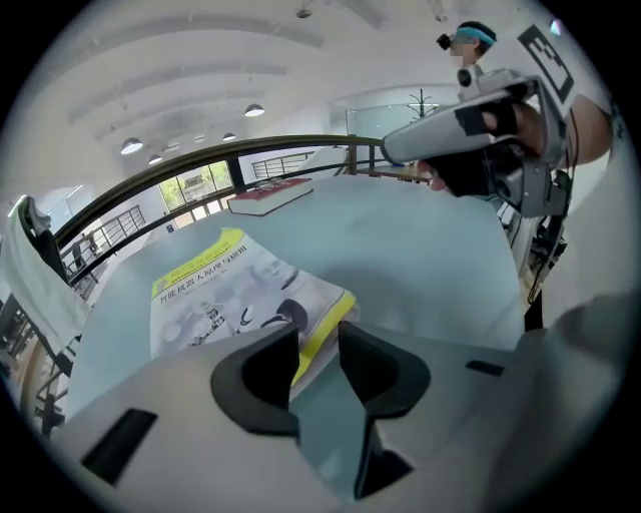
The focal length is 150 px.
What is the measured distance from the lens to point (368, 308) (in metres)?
0.145

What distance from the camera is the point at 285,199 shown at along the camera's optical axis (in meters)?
0.458

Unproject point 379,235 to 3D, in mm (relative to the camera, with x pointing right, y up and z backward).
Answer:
(106, 28, -256)

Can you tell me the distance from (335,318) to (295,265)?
11.4 cm

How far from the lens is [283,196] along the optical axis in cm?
45.0

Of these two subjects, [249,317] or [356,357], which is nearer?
[356,357]

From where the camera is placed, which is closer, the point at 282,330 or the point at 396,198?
the point at 282,330

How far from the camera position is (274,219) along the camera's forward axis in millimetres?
361

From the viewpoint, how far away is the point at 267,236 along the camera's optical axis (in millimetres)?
290

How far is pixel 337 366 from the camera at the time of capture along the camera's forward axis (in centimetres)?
10.6

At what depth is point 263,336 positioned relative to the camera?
2.91 inches

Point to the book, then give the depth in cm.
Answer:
(221, 291), 16.1 cm

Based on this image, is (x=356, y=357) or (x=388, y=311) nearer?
(x=356, y=357)

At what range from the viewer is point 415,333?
11.5cm

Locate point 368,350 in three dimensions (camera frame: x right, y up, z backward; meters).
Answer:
(0.024, -0.049, -0.065)

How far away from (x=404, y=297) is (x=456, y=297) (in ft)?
0.219

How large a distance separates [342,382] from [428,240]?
251mm

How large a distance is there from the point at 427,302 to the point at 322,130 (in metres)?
5.119
